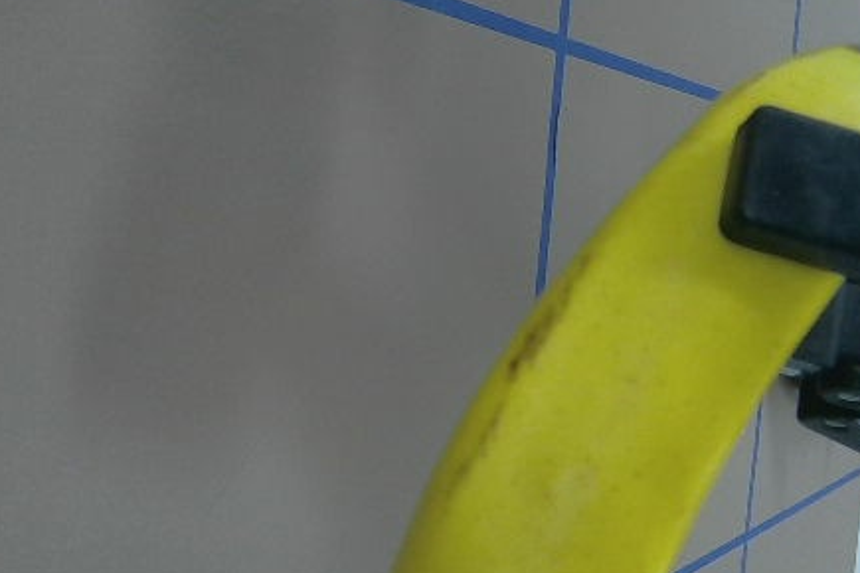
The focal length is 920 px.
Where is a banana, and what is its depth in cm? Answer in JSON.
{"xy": [588, 453], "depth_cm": 15.7}
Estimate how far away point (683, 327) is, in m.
0.16
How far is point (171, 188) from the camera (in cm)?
36.4
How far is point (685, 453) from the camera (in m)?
0.16
